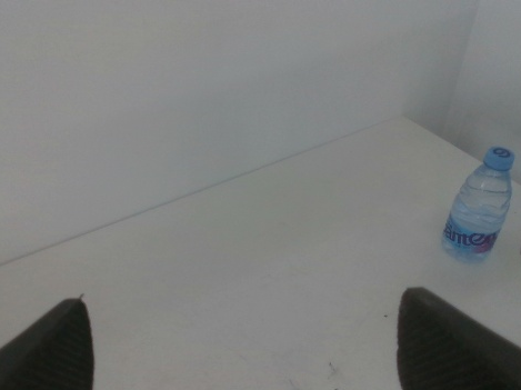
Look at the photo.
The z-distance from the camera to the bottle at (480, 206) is 61.1 cm.
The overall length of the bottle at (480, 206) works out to 15.6 cm.
